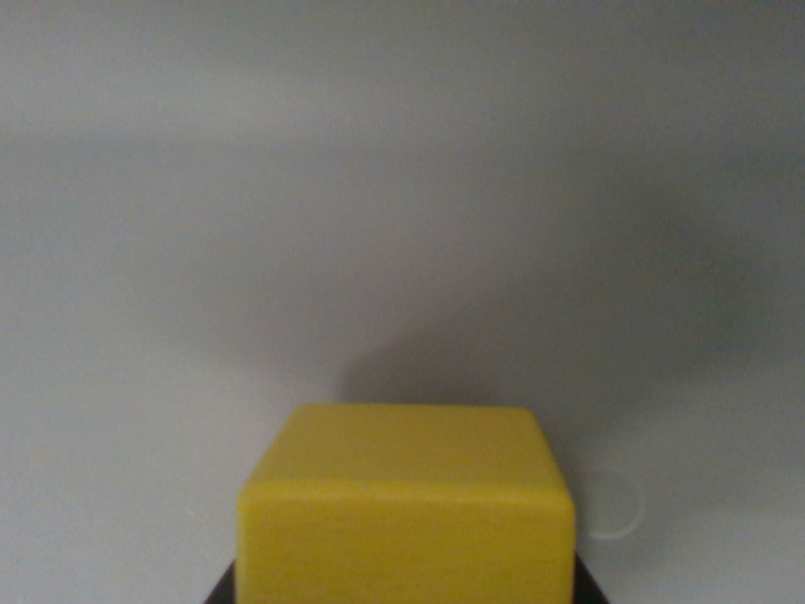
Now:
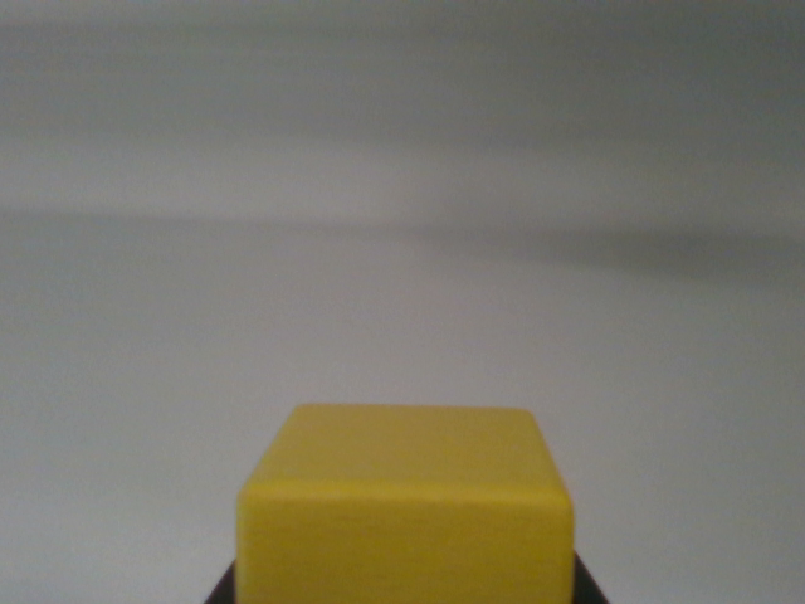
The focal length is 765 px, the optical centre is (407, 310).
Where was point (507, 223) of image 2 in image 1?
[546, 133]
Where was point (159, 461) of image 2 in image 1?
out of view
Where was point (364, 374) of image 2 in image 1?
[292, 404]
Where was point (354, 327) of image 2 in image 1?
[274, 322]
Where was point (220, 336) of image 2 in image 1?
[42, 338]
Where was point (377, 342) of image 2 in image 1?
[316, 349]
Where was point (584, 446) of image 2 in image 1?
[678, 531]
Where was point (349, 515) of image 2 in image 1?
moved
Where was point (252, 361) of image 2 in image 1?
[98, 381]
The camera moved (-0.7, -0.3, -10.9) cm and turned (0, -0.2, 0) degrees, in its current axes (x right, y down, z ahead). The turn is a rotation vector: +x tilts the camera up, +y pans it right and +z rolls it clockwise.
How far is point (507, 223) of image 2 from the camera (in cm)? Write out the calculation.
In image 1: (546, 133)
Lens distortion: small
Corrected for the turn = (546, 133) rotated by (0, 0.2, 0) degrees = (549, 133)
Parallax in y = 133 − 223 = -90 px
Pixels from centre = 133 − 310 = -177 px
Depth = (focal length × move down − pixels from centre × move ahead) / parallax = (765 × (-0.3) − (-177) × (-10.9)) / (-90) = (-229.5 − 1929.3) / (-90) = -2158.8 / (-90) = 24.0 cm
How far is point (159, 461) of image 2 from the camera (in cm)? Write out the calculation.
In image 1: out of view, so can't triangulate
Depth ≈ 26.8 cm
